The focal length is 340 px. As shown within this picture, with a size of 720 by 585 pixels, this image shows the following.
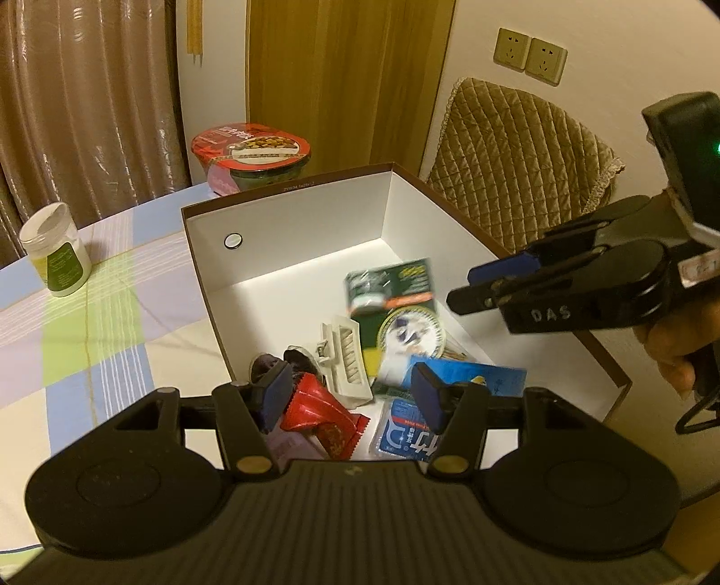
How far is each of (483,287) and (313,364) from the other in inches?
6.05

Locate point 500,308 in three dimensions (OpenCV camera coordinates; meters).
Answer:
(0.069, 0.010, 0.147)

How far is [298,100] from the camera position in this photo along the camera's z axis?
555 millimetres

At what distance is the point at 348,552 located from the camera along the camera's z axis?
3.9 centimetres

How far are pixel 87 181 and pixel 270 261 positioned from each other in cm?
124.9

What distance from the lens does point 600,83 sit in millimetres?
414

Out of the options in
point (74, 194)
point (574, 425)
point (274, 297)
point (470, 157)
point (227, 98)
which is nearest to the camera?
point (574, 425)

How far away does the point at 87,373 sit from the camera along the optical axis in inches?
10.36

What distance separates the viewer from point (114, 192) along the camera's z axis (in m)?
1.108

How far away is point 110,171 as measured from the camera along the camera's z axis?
1.040 meters

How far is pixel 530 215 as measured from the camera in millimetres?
603

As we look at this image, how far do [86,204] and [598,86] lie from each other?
5.644ft

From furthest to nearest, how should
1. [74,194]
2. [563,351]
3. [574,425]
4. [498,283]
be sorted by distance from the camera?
[74,194], [563,351], [498,283], [574,425]

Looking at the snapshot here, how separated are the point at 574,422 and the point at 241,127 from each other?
21.93 inches

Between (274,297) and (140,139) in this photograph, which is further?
(140,139)

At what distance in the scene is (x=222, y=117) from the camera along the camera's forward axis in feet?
2.118

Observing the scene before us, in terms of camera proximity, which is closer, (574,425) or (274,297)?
(574,425)

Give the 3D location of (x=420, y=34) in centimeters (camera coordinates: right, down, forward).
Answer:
(15.0, -56.9, 58.8)

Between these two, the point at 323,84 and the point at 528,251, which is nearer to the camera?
the point at 528,251

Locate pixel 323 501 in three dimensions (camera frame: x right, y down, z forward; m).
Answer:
(-0.005, 0.038, 0.050)

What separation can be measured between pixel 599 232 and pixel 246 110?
1.878ft

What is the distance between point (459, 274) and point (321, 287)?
6.01 inches

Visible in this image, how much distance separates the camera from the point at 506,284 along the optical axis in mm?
164
